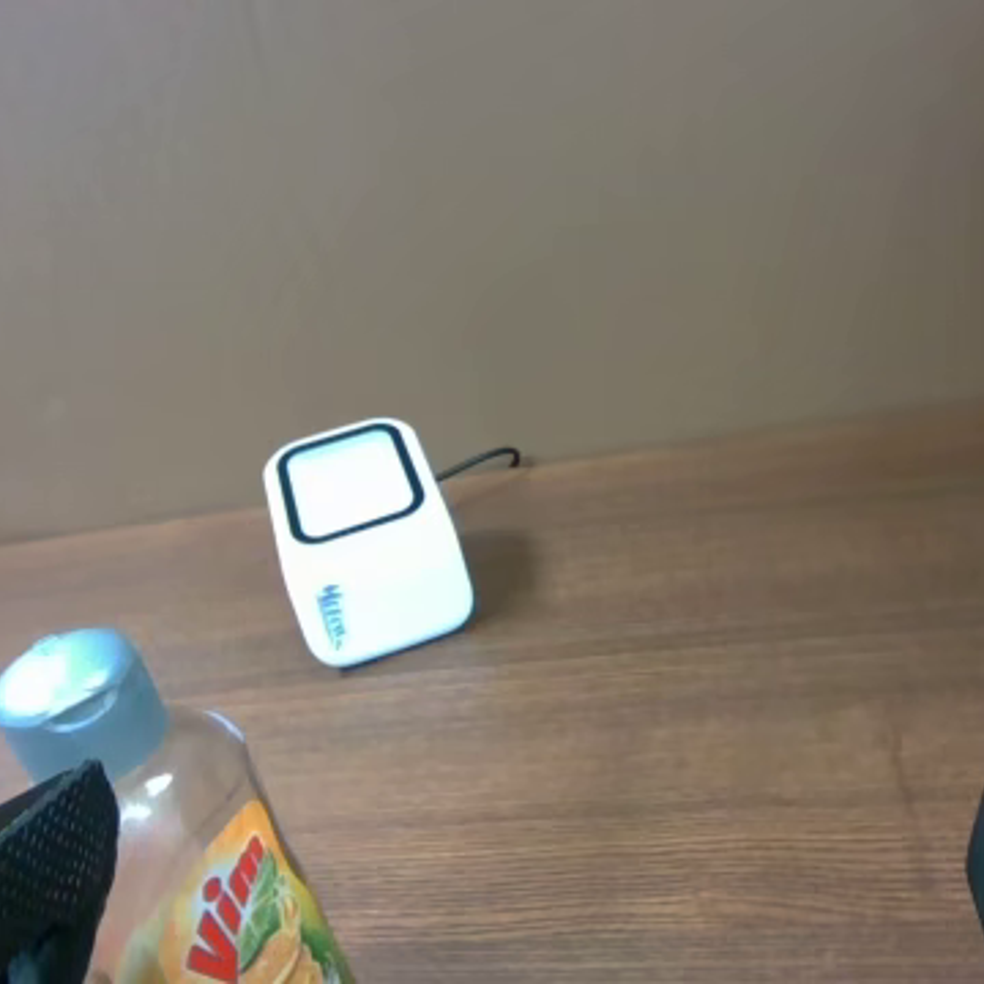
[request] How much is the width of the white barcode scanner @ column 373, row 564 (centimetres)? Reply in plain English.
[reply] Best guess: 8.7 cm.
[request] how far away is the bottle @ column 209, row 914 from the white barcode scanner @ column 373, row 564
(Unit: centimetres) Reply in plain English.
[reply] They're about 24.8 cm apart.
[request] What's the range from the camera to the white barcode scanner @ column 373, row 564 (centimetres)? Reply in plain English.
[reply] That's 44.7 cm.
[request] what depth is the bottle @ column 209, row 914 at
(Unit: centimetres) Reply in plain English.
[reply] Roughly 20.6 cm.
